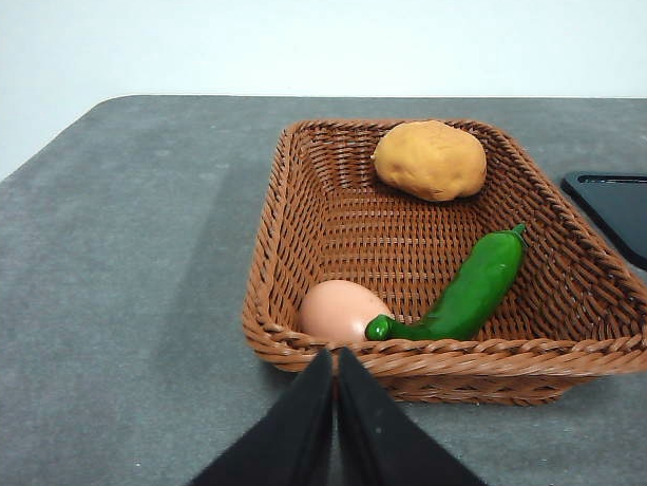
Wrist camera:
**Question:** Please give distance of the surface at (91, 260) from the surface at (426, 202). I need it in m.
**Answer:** Approximately 0.270 metres.

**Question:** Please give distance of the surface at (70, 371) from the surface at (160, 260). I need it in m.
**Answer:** Approximately 0.109 metres.

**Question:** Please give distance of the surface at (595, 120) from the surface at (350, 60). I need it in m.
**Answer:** Approximately 0.340 metres.

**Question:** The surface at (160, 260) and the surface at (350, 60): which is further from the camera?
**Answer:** It would be the surface at (350, 60).

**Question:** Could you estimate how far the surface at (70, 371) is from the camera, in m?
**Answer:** About 0.269 metres.

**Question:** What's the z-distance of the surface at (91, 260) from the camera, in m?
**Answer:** 0.359 metres or so.

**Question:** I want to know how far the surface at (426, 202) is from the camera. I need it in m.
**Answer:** Approximately 0.413 metres.

